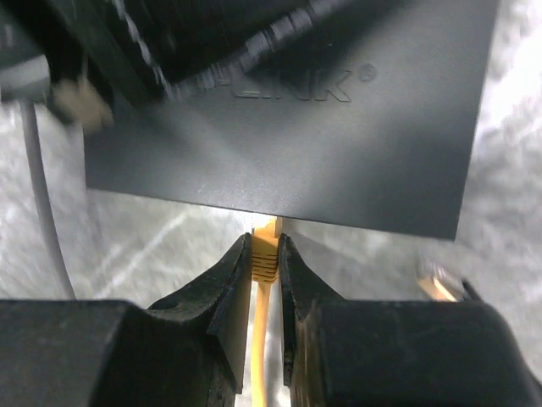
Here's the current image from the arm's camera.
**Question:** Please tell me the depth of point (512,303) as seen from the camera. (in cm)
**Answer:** Around 13.4 cm.

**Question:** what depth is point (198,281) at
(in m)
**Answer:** Around 0.092 m.

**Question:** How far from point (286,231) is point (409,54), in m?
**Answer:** They're about 0.088 m apart.

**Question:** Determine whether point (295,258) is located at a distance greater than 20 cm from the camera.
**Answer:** No

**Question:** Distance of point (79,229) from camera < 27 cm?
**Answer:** Yes

